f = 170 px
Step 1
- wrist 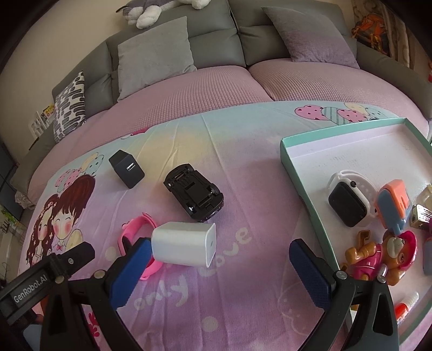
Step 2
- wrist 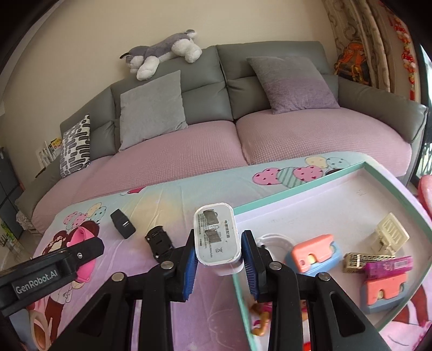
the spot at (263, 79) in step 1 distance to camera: 47.2 centimetres
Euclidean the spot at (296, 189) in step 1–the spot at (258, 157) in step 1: 6.0 centimetres
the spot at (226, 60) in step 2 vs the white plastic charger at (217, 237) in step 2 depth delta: 69.6 centimetres
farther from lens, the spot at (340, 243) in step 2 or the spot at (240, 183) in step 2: the spot at (240, 183) in step 2
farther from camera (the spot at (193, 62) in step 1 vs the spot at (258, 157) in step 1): the spot at (193, 62) in step 1
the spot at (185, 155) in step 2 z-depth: 51.5 centimetres
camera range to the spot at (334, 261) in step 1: 8.4 centimetres
